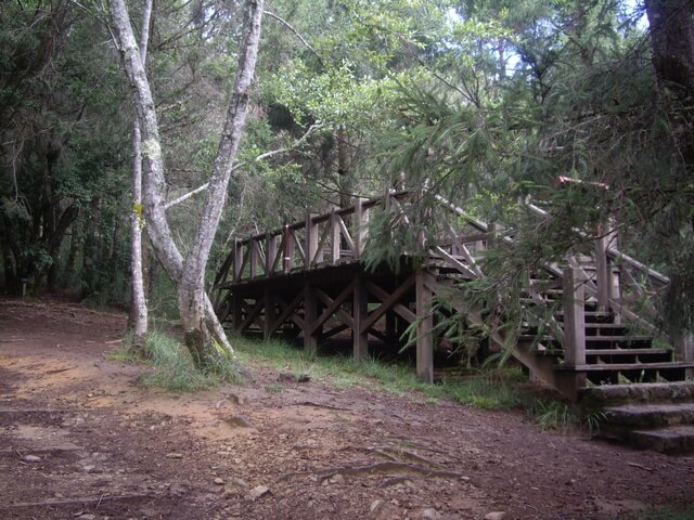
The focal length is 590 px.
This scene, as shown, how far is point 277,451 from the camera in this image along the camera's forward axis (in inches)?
210

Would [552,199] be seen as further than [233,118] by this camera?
No

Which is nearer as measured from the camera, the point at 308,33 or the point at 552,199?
the point at 552,199

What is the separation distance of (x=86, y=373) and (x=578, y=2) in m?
6.94

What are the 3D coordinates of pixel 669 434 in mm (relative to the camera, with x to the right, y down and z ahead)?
(3549, 1927, 6520)

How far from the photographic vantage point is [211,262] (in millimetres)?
22109

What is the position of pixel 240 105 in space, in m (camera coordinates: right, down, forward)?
(-1.27, -1.84, 7.07)

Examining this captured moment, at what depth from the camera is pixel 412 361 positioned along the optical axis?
1142cm

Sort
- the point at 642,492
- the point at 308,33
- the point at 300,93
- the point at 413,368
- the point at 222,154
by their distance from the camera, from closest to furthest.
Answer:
1. the point at 642,492
2. the point at 222,154
3. the point at 413,368
4. the point at 300,93
5. the point at 308,33

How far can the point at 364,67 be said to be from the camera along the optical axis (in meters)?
14.8

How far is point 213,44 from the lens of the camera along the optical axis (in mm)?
12883

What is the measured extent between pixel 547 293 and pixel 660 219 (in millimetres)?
4681

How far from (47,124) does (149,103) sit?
6101mm

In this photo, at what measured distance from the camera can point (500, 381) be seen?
9.03 meters

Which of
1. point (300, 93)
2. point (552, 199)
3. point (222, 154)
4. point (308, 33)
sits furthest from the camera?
point (308, 33)

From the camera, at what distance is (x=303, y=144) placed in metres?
14.4

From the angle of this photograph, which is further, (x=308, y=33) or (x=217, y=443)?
(x=308, y=33)

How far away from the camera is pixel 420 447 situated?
562 cm

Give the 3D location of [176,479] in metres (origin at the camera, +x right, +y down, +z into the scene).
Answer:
(-1.37, 1.76, 4.75)

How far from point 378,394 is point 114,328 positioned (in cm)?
822

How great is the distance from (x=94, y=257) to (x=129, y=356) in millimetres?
12268

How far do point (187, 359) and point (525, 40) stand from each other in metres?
5.49

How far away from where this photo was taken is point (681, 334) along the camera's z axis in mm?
5195
